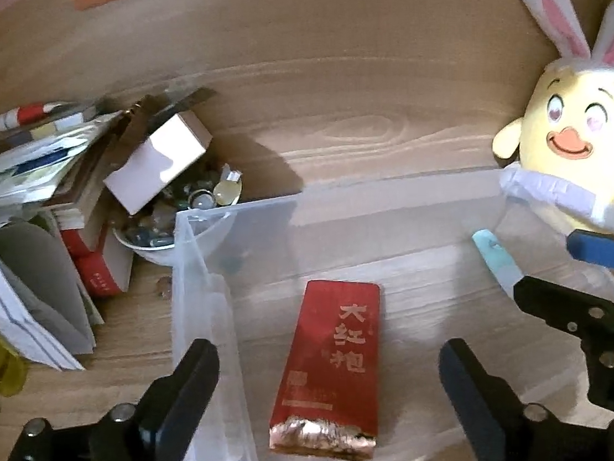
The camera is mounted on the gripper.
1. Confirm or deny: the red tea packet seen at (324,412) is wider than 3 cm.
Yes.
